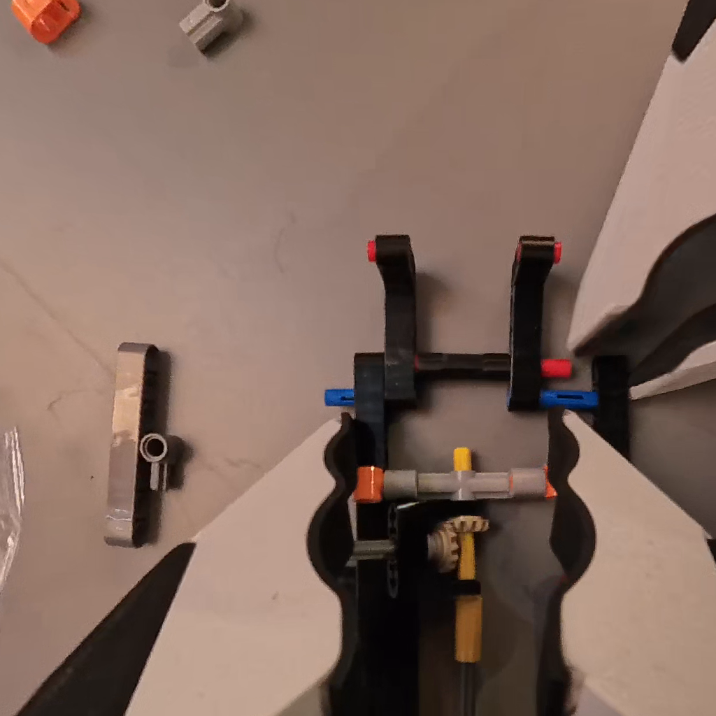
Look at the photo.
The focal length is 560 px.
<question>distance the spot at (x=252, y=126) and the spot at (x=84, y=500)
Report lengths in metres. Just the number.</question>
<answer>0.114</answer>
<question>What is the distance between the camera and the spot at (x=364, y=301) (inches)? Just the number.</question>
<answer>6.4</answer>
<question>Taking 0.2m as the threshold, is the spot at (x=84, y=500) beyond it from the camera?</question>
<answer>nope</answer>
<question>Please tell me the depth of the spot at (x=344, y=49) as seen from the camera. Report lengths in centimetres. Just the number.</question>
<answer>17.8</answer>
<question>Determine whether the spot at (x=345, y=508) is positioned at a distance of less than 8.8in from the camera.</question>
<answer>yep</answer>
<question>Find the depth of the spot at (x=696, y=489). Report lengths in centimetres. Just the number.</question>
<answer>13.4</answer>
